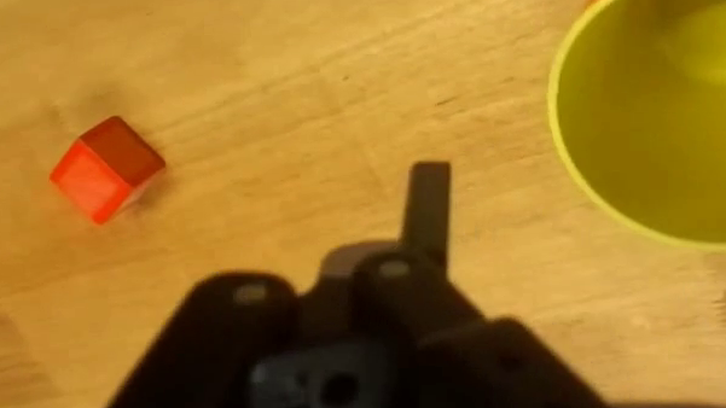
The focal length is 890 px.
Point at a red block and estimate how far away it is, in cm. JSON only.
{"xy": [109, 164], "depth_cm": 43.3}
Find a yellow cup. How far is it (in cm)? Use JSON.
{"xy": [715, 82], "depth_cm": 30.4}
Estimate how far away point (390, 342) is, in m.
0.109
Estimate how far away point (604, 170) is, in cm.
24.5
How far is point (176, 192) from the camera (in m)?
0.461
